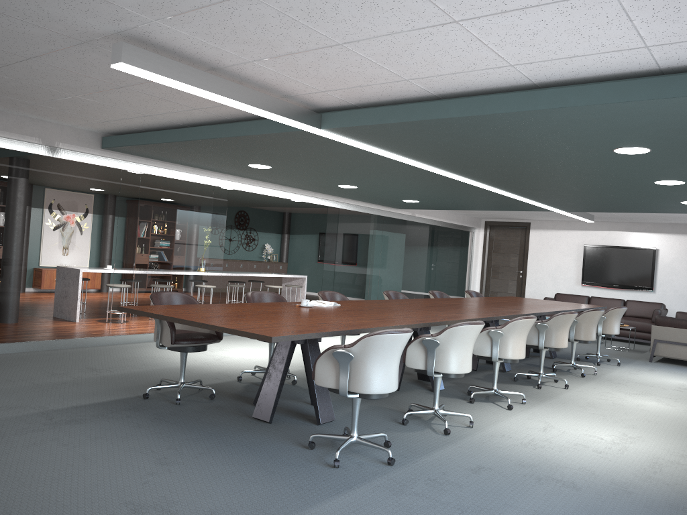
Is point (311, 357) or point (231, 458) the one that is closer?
point (231, 458)

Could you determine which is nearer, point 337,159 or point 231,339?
point 337,159

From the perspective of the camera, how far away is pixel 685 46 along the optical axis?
2.67 metres

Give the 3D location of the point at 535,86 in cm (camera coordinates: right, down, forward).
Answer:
(111, -98, 342)

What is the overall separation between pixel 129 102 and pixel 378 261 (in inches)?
247

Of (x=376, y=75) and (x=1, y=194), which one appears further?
(x=1, y=194)

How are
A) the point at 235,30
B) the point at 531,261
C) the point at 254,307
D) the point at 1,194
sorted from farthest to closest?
the point at 531,261
the point at 1,194
the point at 254,307
the point at 235,30

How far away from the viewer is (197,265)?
7.22 m

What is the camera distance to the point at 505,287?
42.7 feet

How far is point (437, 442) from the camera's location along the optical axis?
149 inches

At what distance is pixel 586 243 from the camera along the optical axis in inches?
471

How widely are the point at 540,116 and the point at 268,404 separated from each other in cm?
248

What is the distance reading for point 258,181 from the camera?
782 cm

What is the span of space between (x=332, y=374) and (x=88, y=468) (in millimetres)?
1310

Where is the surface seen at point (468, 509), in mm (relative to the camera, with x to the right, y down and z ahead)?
(586, 1180, 2786)

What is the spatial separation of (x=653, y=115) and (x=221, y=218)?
5.34 meters

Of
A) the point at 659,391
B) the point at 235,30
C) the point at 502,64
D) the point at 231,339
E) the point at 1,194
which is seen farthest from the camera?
the point at 231,339

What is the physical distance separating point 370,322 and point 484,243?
9.78 m

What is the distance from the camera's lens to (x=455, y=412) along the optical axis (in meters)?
4.19

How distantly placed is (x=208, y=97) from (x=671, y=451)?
3.77 m

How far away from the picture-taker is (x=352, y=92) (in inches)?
151

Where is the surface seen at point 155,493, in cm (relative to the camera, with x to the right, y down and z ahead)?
(-85, 107, 269)

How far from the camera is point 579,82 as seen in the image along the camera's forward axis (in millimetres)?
3278
